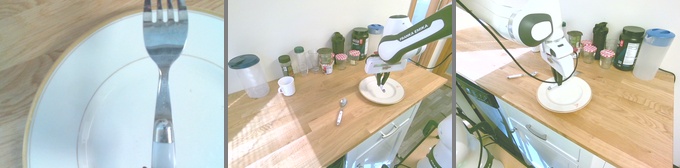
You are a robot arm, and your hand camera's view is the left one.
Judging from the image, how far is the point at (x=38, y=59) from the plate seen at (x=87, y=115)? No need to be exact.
approx. 7 cm
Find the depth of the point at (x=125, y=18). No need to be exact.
approx. 19 cm
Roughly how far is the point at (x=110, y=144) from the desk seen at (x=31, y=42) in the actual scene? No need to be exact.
approx. 12 cm
